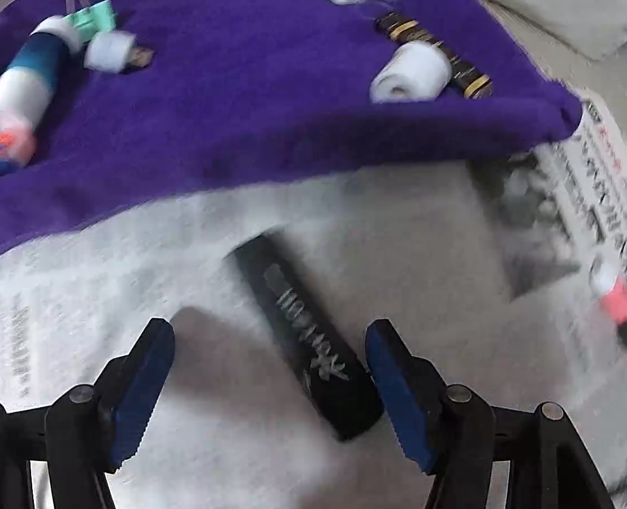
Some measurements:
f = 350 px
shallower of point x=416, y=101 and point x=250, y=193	point x=416, y=101
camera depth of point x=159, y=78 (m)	0.15
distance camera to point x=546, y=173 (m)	0.16
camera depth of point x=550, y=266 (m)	0.15
